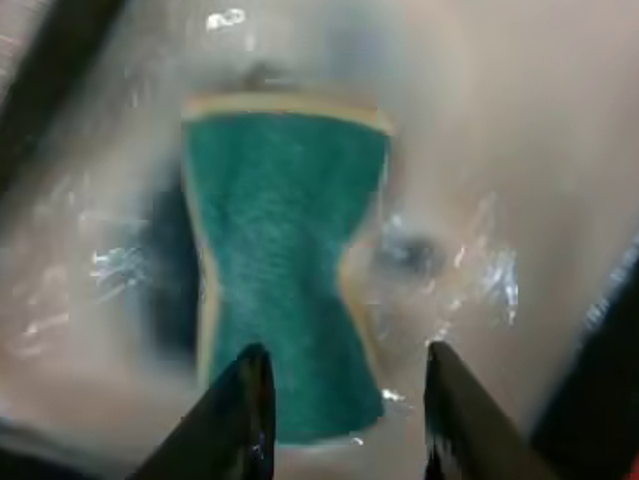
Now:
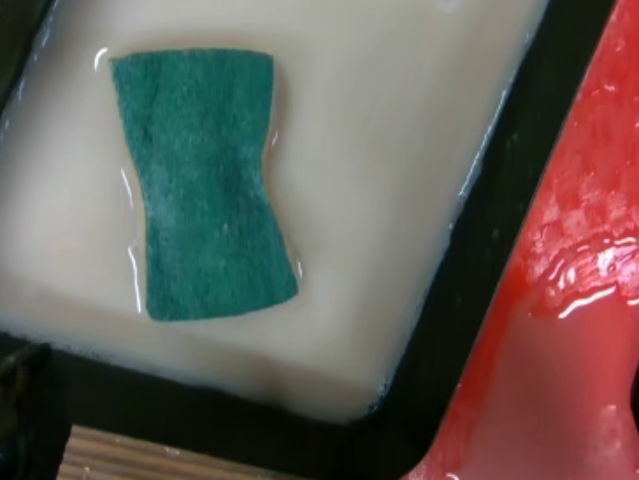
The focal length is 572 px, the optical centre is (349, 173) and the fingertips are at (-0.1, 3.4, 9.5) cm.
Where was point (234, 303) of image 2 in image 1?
[303, 426]
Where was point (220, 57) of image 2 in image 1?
[319, 130]
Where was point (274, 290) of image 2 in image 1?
[354, 415]
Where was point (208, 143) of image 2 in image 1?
[289, 236]
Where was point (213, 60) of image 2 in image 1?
[310, 134]
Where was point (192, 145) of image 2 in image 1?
[269, 238]
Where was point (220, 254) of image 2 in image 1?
[292, 371]
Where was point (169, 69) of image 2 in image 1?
[254, 140]
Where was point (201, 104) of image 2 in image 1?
[287, 187]
